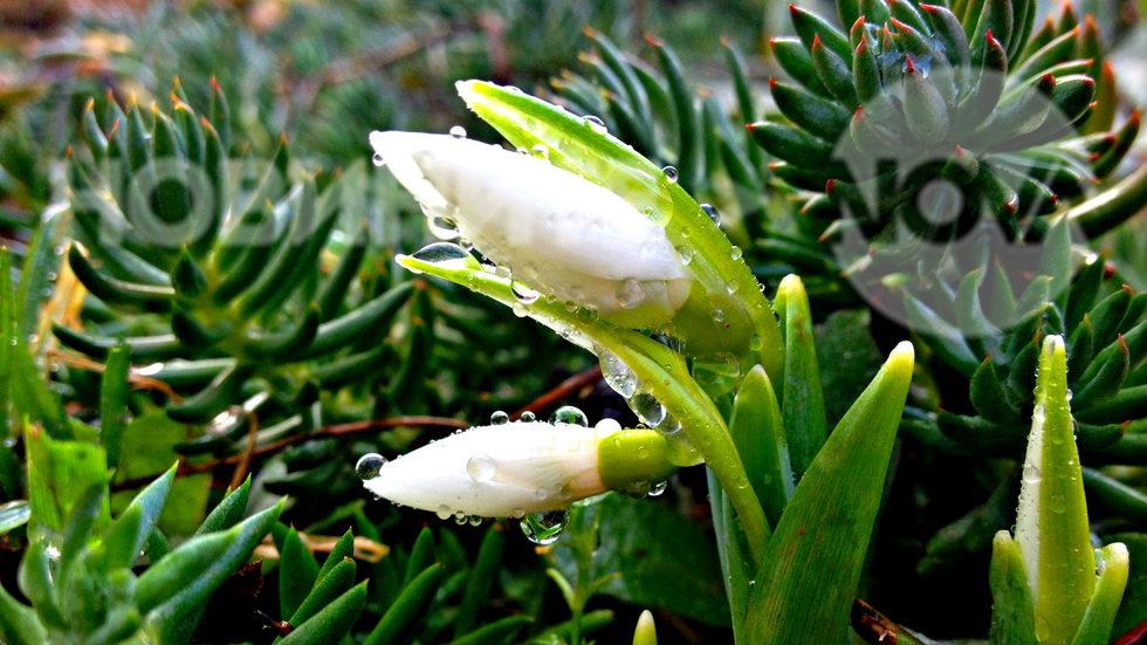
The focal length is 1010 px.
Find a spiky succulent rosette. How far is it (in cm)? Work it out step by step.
Position in the image: (219, 273)
Edge pixels: (86, 136), (398, 396)
Apparent span = √((398 - 86)² + (396 - 136)²) = 406 px
True span ≈ 3.4 cm
Distance from the camera = focal length × true span / apparent span = 1010 × 3.4 / 406 = 8.5 cm
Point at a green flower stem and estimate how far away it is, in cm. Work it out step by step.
Position in the image: (650, 371)
Edge pixels: (400, 255), (769, 533)
Apparent span = √((769 - 400)² + (533 - 255)²) = 462 px
True span ≈ 2.6 cm
Distance from the camera = focal length × true span / apparent span = 1010 × 2.6 / 462 = 5.7 cm
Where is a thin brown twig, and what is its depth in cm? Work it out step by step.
Position in the image: (304, 438)
Edge pixels: (111, 487), (466, 424)
Apparent span = √((466 - 111)² + (487 - 424)²) = 361 px
True span ≈ 2.9 cm
Distance from the camera = focal length × true span / apparent span = 1010 × 2.9 / 361 = 8.1 cm
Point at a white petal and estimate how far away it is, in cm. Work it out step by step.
Position in the image: (540, 221)
Edge pixels: (371, 137), (687, 294)
Apparent span = √((687 - 371)² + (294 - 137)²) = 353 px
True span ≈ 1.9 cm
Distance from the camera = focal length × true span / apparent span = 1010 × 1.9 / 353 = 5.4 cm
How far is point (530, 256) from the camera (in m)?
0.054
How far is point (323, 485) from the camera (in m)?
0.080
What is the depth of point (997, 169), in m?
0.071
